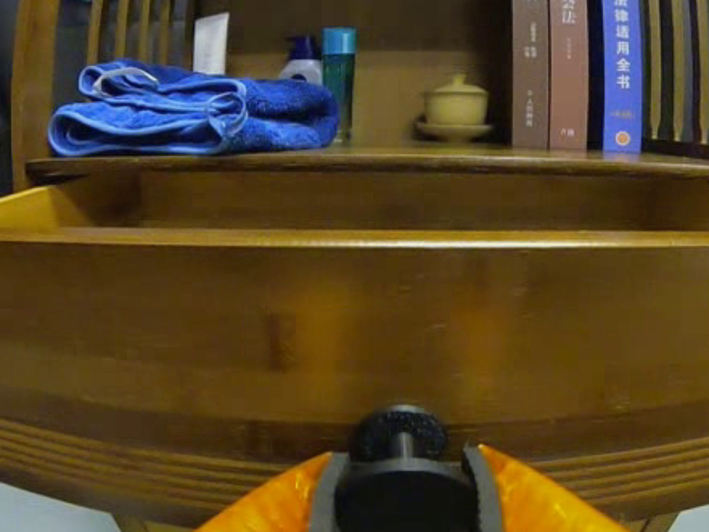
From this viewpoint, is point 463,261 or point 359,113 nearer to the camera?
point 463,261

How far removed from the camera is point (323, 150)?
354mm

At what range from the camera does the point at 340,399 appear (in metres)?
0.155

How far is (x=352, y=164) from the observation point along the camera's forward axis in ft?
0.976

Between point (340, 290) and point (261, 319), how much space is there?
0.025 metres

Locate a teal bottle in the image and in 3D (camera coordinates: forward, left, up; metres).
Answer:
(338, 68), at (0.520, 0.021, 0.238)

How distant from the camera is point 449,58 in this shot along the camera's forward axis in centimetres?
57.7

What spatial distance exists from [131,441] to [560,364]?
0.147 m

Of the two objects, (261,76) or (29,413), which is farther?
(261,76)

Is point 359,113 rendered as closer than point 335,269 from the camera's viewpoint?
No

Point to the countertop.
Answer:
(399, 161)

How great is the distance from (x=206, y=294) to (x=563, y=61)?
0.427 meters

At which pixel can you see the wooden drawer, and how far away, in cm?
(399,331), 14.8 cm

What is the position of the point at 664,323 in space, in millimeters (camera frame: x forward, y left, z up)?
(142, -95, -22)

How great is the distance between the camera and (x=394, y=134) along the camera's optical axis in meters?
0.614

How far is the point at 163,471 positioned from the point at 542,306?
0.144 meters

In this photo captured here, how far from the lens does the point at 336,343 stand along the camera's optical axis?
0.150 m

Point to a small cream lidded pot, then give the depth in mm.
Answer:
(457, 108), 509 mm

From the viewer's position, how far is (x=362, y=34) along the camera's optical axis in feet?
1.893

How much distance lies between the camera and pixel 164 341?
15.4cm

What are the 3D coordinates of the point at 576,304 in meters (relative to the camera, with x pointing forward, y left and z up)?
(0.142, -0.064, -0.013)

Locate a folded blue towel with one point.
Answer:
(193, 111)
